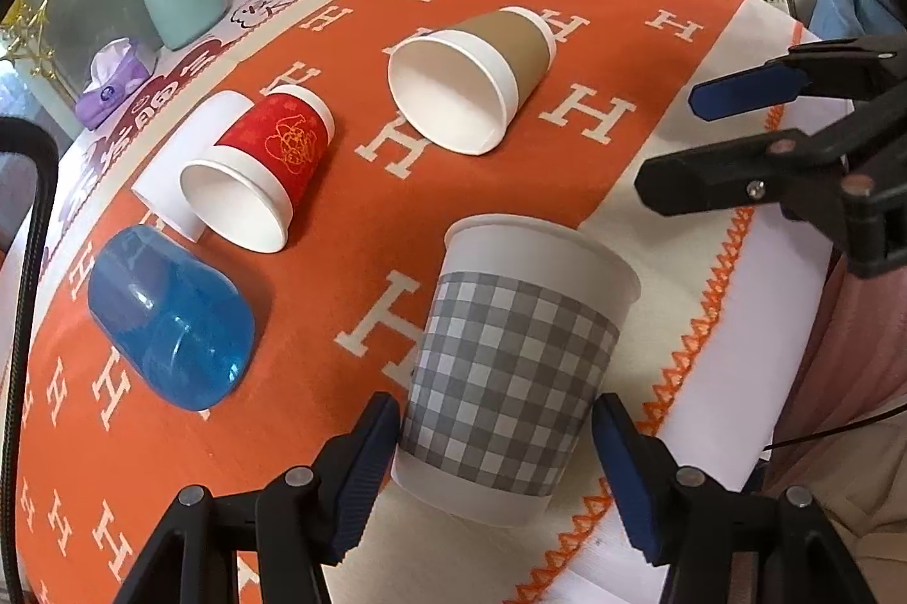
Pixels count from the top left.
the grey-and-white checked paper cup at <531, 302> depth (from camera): 108 mm
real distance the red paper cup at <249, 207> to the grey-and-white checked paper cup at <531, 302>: 172 mm
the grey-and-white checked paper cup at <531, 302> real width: 56 mm
